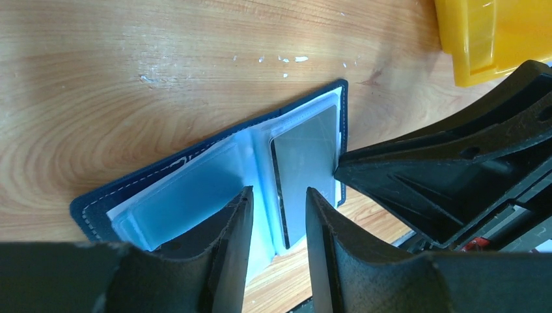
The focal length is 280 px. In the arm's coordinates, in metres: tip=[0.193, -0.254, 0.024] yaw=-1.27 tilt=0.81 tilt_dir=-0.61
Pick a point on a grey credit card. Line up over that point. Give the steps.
Grey credit card: at (303, 148)
Going straight down, the gripper lands at: (265, 184)
Offset right in the picture ≈ 0.028 m
Offset up in the picture ≈ 0.014 m
Picture right, in the arm's axes = (cos(yaw), sin(yaw)) = (cos(-1.27), sin(-1.27)) = (0.296, -0.955)
Picture up, in the arm's axes = (-sin(yaw), cos(yaw)) = (0.955, 0.296)
Move = offset right × picture right + offset up × picture up = 0.028 × (0.296, -0.955) + 0.014 × (0.955, 0.296) = (0.022, -0.023) m
Target = tip + move = (0.193, -0.254) + (0.022, -0.023) = (0.215, -0.277) m
Distance to move = √(0.022² + (-0.023)²) = 0.032 m
Already lined up (within 0.02 m)? 0.032 ≥ 0.02, so no
